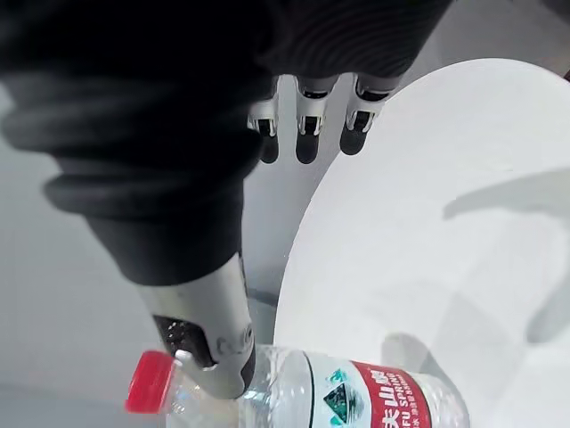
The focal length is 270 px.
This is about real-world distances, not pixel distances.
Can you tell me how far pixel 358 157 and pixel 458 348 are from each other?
0.964 ft

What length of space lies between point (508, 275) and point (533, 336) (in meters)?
0.04

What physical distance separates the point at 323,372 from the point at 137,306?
988mm

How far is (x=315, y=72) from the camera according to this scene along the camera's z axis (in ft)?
0.18

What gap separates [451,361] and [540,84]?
0.19 metres

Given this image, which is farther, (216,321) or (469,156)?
(469,156)

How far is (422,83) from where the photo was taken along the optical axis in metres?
0.31

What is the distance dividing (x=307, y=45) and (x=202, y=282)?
0.05 metres

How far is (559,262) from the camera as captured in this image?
5.42 inches

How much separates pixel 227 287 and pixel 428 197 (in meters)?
0.23

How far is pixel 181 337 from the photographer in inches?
3.01

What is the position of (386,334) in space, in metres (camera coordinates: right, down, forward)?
(0.097, 0.099, 0.238)

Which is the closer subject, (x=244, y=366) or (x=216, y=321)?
(x=216, y=321)

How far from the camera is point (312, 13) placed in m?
0.05

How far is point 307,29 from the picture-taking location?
0.141 ft

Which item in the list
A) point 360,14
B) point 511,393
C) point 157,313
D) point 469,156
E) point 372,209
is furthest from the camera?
point 372,209

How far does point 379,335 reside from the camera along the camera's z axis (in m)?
0.24

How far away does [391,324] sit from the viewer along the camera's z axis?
23.7 cm

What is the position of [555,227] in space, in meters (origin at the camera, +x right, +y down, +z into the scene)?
(0.151, 0.003, 0.144)

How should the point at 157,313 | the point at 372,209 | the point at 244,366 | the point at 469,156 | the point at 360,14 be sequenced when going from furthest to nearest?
1. the point at 372,209
2. the point at 469,156
3. the point at 244,366
4. the point at 157,313
5. the point at 360,14

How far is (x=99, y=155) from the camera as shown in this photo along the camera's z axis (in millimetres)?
40

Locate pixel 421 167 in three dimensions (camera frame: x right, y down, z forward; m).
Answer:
(0.141, -0.055, 0.264)
